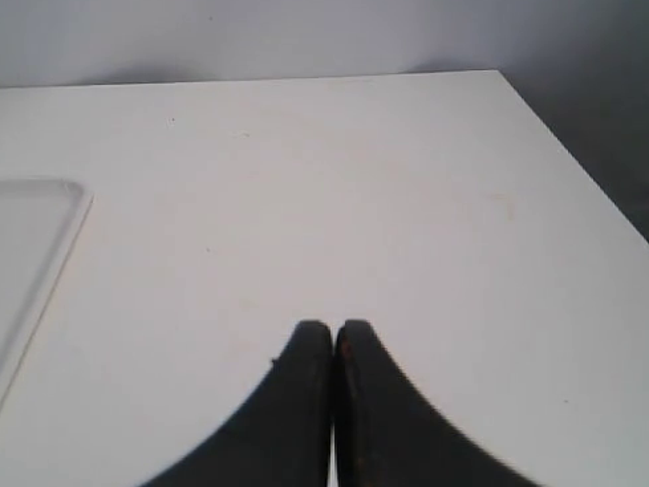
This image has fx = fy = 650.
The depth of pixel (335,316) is 393 mm.
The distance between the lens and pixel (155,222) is 472 mm.
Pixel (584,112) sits 745 mm from the camera.
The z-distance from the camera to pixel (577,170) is 537 mm.
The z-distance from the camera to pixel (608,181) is 792 mm.
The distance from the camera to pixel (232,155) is 555 mm.
